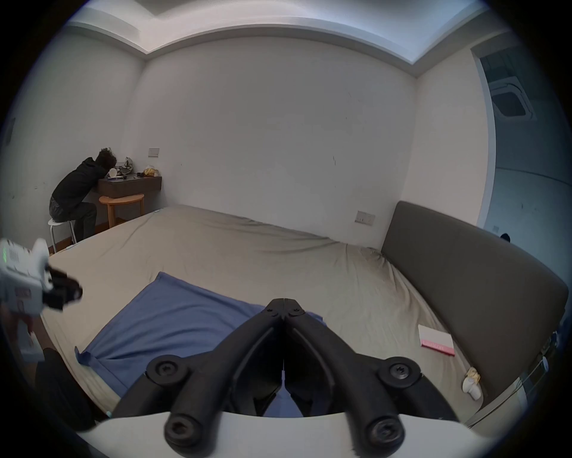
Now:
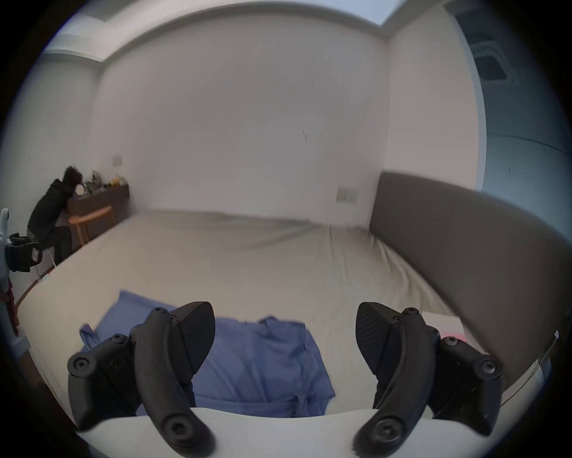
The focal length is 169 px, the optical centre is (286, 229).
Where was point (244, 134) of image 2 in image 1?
[280, 151]
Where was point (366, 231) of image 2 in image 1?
[378, 252]
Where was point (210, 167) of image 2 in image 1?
[244, 175]
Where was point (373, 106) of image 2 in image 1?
[397, 138]
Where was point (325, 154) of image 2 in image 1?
[350, 178]
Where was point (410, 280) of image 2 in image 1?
[411, 298]
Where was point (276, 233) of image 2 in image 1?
[299, 244]
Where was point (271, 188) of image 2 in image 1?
[298, 202]
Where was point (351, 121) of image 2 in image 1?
[376, 151]
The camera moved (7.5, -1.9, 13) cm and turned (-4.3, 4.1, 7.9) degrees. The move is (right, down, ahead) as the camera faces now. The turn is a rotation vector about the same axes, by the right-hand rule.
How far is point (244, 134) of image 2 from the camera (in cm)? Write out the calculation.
Same point in image 1: (280, 151)
Lens distortion: too large to triangulate
Depth by eye ≈ 108.4 cm
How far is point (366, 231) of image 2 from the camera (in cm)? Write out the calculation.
Same point in image 1: (378, 252)
Lens distortion: too large to triangulate
Depth by eye ≈ 129.3 cm
